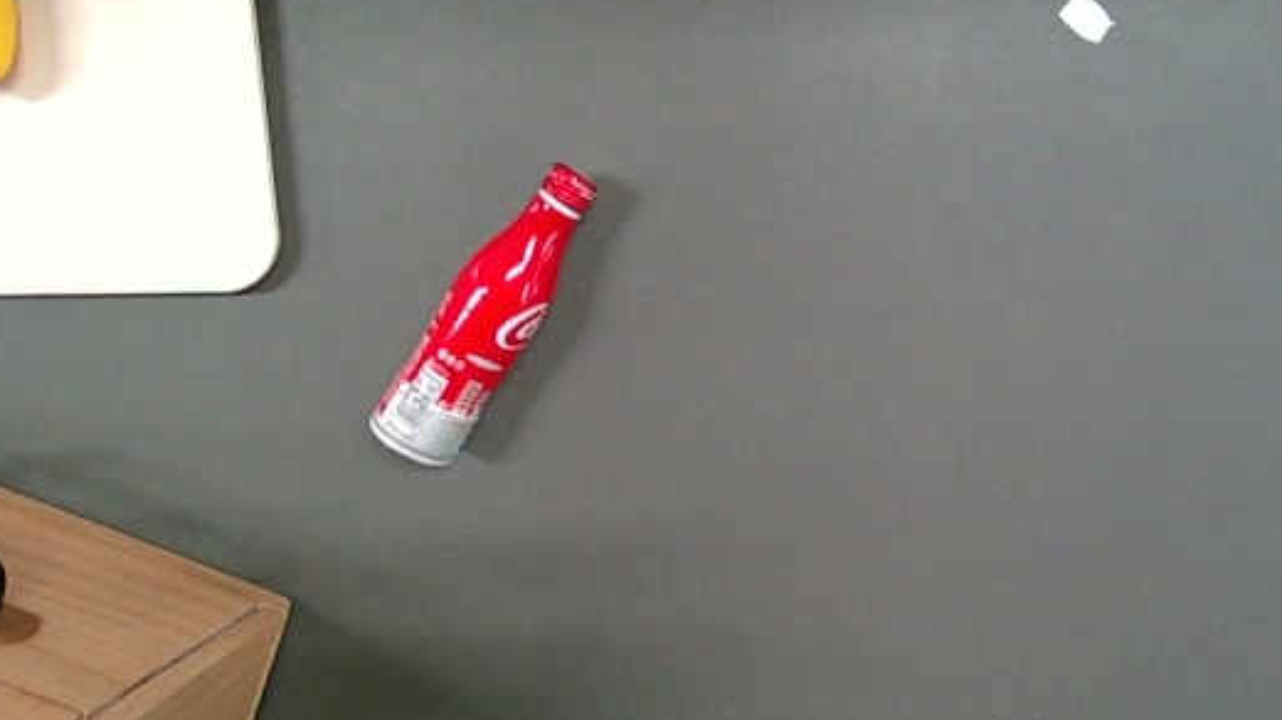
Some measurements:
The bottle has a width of 52mm.
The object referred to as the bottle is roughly 190mm long.
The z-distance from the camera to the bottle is 525mm.
